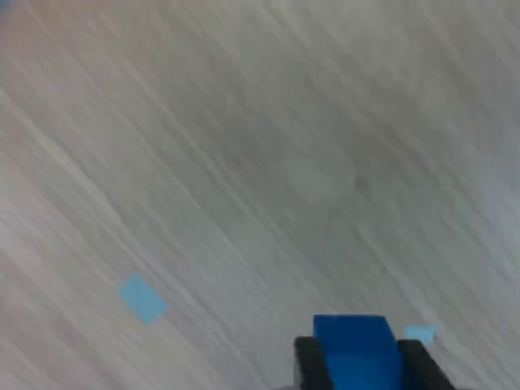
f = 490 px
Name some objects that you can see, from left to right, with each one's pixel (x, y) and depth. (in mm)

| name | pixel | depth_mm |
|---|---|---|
| light blue square | [137, 293] | 289 |
| light blue square | [426, 335] | 269 |

